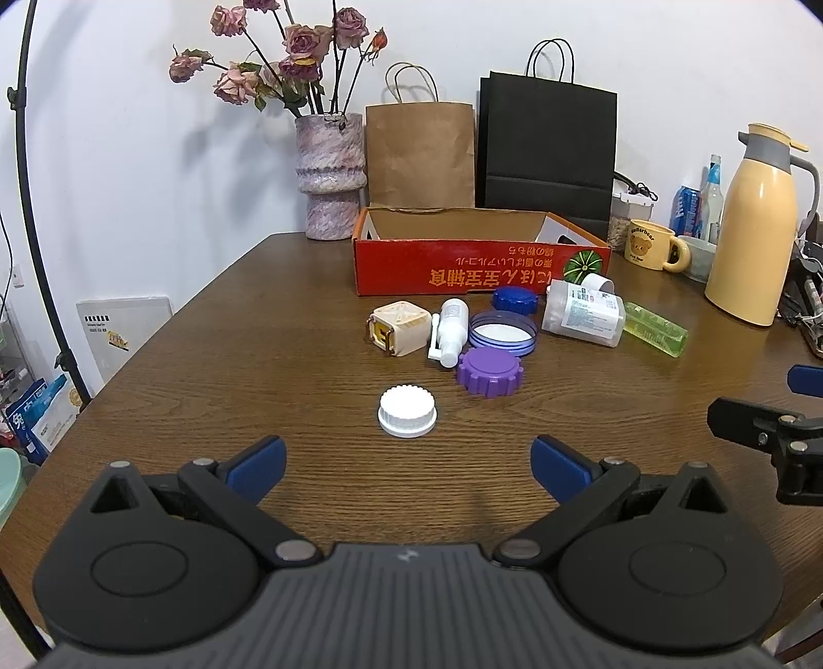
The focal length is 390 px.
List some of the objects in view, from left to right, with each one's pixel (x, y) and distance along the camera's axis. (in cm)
marble flower vase: [331, 166]; 62.2 cm
beige cube: [401, 328]; 33.4 cm
white bottle cap: [406, 411]; 25.8 cm
white spray bottle: [449, 337]; 33.4 cm
red cardboard box: [453, 251]; 44.0 cm
purple plastic cap: [489, 372]; 29.4 cm
blue plastic cap: [522, 301]; 42.0 cm
black paper bag: [543, 144]; 60.6 cm
clear plastic jar: [579, 312]; 35.5 cm
yellow mug: [648, 245]; 60.4 cm
green transparent bottle: [666, 335]; 34.2 cm

